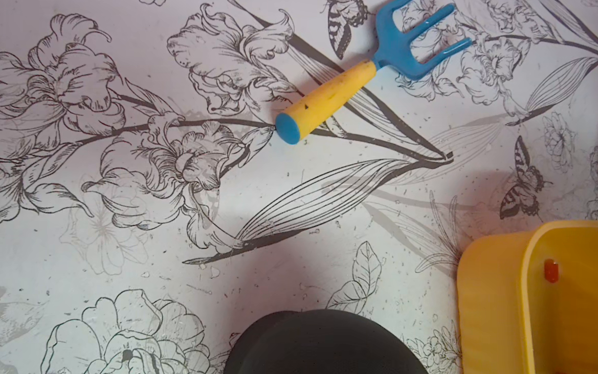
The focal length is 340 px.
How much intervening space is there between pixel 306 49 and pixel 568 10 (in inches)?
15.15

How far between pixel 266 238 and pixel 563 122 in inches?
15.56

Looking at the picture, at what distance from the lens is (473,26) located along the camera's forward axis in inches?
16.20

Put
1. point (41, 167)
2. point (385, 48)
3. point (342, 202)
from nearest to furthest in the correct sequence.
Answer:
point (41, 167), point (342, 202), point (385, 48)

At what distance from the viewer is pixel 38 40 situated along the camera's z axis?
0.200 meters

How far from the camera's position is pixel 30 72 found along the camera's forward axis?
0.640ft

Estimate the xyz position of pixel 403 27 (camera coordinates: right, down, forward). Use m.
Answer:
(0.095, -0.142, 0.361)

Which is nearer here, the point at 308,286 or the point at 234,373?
the point at 234,373

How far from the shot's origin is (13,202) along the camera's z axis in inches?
7.11

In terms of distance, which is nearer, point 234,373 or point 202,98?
point 234,373

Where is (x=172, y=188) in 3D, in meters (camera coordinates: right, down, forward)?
(-0.090, 0.001, 0.230)

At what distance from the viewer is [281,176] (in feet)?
0.897

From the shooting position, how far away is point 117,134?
8.53 inches

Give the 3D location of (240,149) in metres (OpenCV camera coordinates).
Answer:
(-0.047, -0.027, 0.260)

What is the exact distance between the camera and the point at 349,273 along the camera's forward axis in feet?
0.959

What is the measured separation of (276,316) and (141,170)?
138mm

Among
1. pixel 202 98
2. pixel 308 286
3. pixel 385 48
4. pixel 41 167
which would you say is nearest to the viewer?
pixel 41 167

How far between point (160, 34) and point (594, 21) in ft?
1.813

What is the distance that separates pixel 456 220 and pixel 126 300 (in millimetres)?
301

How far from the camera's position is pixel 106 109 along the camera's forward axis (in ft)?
0.706

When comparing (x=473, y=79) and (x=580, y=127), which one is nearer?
(x=473, y=79)

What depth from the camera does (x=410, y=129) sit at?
0.347m

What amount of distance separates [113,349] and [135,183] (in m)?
0.101
